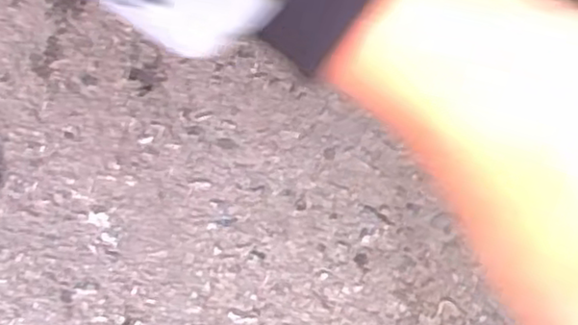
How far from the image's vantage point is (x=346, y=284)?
315 mm

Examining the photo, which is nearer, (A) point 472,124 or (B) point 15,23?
(A) point 472,124

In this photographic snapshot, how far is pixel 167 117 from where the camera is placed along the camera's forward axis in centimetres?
33.3

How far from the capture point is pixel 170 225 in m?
0.31

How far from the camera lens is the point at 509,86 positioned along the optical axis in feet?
0.50

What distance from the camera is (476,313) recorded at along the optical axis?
1.042ft

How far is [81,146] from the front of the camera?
32.1cm

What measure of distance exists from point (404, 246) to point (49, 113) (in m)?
0.18

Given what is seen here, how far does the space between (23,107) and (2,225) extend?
6.0 cm

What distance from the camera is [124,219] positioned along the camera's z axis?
0.31m

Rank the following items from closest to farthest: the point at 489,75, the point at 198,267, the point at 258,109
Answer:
the point at 489,75 → the point at 198,267 → the point at 258,109

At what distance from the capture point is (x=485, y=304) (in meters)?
0.32

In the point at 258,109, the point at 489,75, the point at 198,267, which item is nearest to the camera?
the point at 489,75

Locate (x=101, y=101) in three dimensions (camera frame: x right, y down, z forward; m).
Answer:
(-0.092, -0.030, 0.332)

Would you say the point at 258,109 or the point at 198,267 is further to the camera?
the point at 258,109

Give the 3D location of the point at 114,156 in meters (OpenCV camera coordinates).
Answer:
(-0.083, -0.003, 0.322)

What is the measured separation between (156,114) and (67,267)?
8.4 centimetres

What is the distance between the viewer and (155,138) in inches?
12.93

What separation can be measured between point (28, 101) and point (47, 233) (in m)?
0.07

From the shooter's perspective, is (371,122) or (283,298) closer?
(283,298)

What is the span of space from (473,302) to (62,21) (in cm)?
23.9

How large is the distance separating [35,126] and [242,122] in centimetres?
10.1

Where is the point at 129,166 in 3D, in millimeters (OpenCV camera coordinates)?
(-75, 2, 321)
